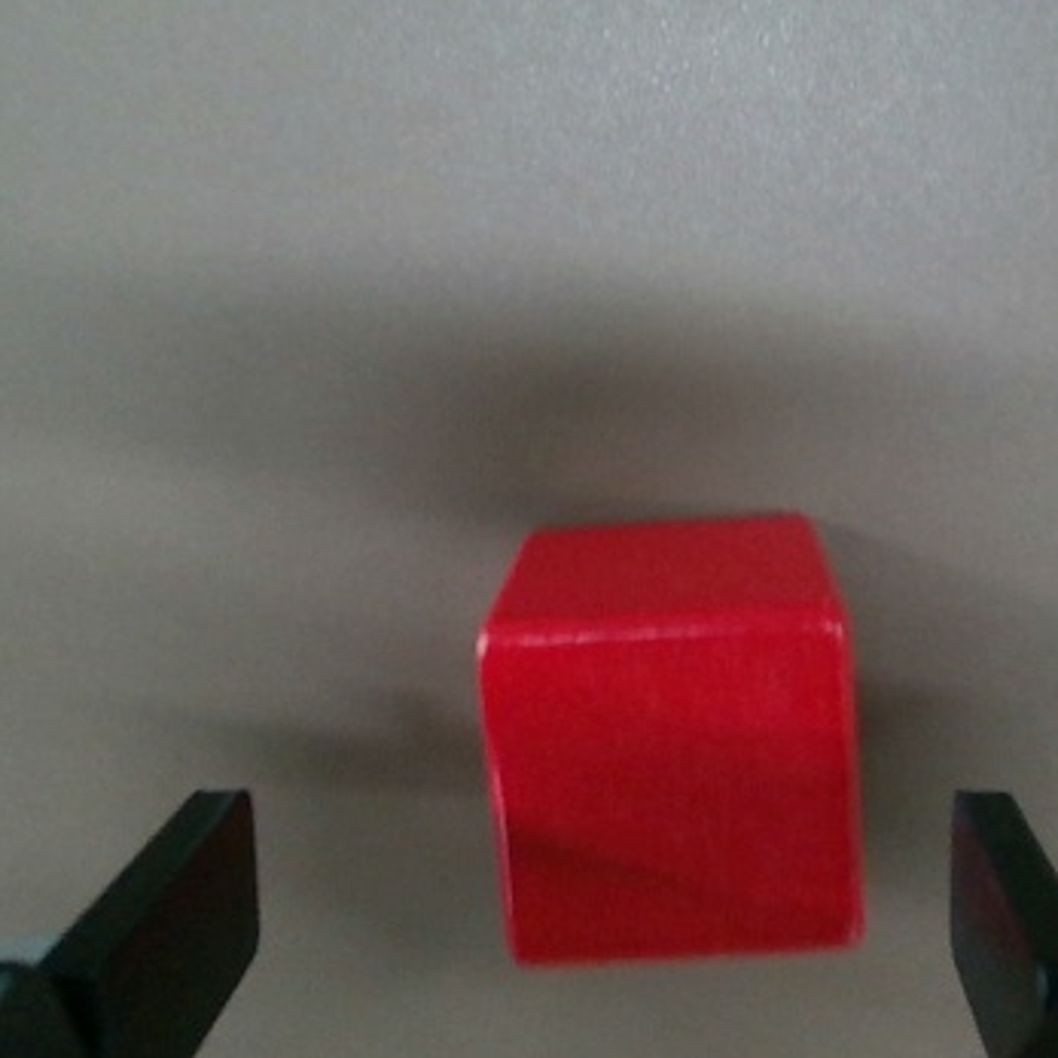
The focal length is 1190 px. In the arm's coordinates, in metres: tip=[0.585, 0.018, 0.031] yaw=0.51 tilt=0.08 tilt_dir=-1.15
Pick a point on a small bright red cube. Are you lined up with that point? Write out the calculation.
Small bright red cube: at (672, 736)
Where the gripper would land: (606, 819)
Error right in the image ≈ 0.010 m
Error up in the image ≈ 0.015 m
Image right, in the arm's axes = (cos(yaw), sin(yaw)) = (cos(0.51), sin(0.51)) = (0.873, 0.488)
Image up, in the arm's axes = (-sin(yaw), cos(yaw)) = (-0.488, 0.873)
Move = error right × image right + error up × image up = 0.010 × (0.873, 0.488) + 0.015 × (-0.488, 0.873) = (0.001, 0.018) m
Goal = tip + move = (0.585, 0.018) + (0.001, 0.018) = (0.586, 0.036) m
Length of the move = √(0.001² + 0.018²) = 0.018 m
Lined up (within 0.02 m)? 0.018 < 0.02, so yes
